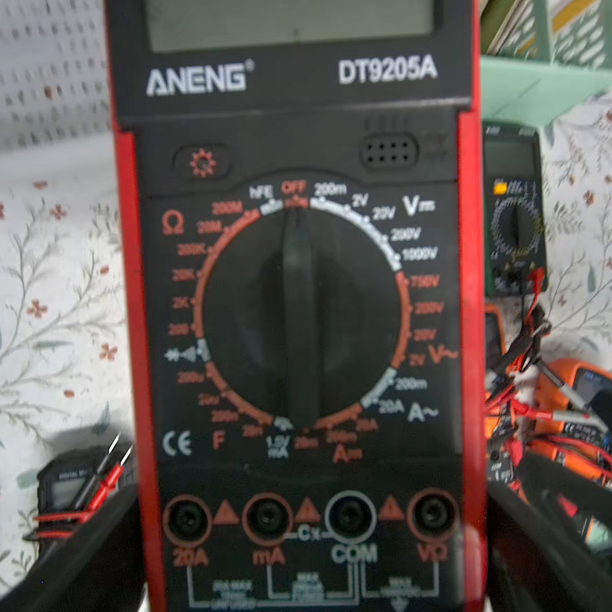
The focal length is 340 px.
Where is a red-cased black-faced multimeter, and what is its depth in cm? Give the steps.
Position in the image: (301, 132)
Edges: (128, 307), (483, 301)
Size in the image = sqrt((483 - 128)^2 + (307 - 301)^2) = 355 px
True size: about 7.3 cm
Distance from the camera = focal length * true size / size in the image = 340 * 7.3 / 355 = 7.0 cm
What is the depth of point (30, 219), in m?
0.275
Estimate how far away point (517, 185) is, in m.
0.352
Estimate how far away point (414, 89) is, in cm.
7.1
